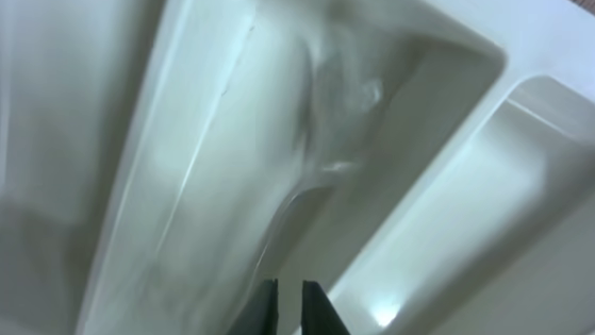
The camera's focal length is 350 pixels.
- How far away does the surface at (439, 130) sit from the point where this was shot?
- Roughly 131 mm.
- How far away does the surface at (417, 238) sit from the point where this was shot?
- Roughly 190 mm.
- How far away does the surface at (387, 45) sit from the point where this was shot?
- Roughly 147 mm.
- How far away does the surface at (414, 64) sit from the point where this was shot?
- Roughly 148 mm.
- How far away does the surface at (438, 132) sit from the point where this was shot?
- Roughly 130 mm.
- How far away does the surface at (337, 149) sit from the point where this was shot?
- Roughly 171 mm.
